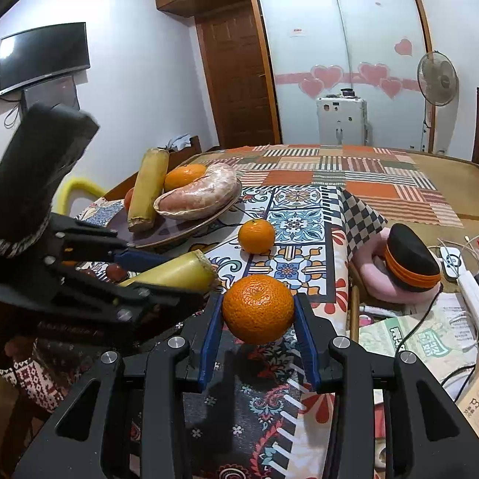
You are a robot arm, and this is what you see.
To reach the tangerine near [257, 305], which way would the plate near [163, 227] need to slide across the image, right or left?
right
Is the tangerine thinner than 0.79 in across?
No.
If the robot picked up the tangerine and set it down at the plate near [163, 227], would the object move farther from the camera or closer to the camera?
farther
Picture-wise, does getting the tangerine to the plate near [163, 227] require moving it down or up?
up
